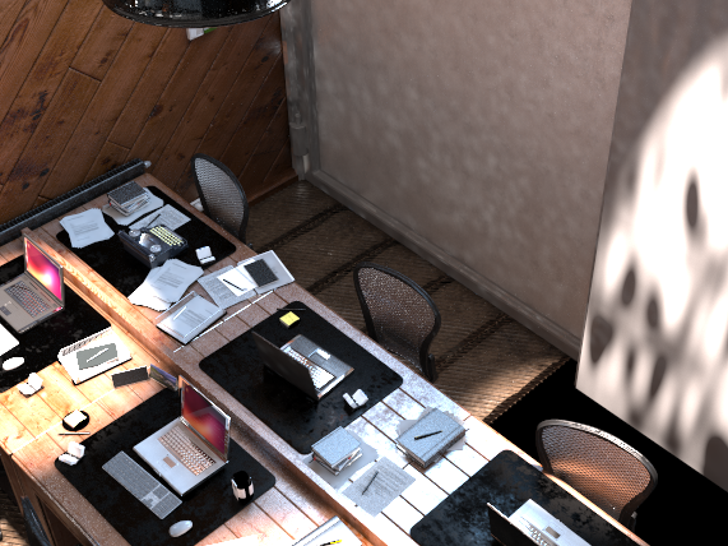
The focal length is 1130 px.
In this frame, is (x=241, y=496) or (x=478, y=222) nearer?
(x=241, y=496)

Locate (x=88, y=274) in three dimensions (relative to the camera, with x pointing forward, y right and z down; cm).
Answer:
(640, -153, 1)

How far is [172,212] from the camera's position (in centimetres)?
677

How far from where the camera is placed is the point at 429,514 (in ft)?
16.8

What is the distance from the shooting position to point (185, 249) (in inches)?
257

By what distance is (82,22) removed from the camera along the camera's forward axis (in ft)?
20.8

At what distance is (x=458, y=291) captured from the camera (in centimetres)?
731

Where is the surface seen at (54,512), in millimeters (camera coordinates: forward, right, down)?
(5378, -1436, 1112)

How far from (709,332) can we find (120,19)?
12.1 ft

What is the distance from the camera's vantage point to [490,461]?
17.5 feet

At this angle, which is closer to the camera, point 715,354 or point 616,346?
point 715,354

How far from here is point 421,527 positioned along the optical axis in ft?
16.7

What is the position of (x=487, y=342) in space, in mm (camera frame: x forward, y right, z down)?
(6961, 766, 430)

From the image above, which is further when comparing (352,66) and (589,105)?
(352,66)

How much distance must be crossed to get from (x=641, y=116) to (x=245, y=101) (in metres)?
3.20

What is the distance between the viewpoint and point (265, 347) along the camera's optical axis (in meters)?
5.65

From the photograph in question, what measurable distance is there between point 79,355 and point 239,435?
1009 millimetres

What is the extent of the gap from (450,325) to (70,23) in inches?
112

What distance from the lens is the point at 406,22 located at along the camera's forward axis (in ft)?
21.6

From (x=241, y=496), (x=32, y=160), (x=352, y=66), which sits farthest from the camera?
(x=352, y=66)

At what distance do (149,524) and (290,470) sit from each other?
672 mm

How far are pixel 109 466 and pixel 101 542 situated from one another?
1.35 feet

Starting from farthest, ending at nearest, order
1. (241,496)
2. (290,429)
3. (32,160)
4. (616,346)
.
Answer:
(32,160)
(616,346)
(290,429)
(241,496)
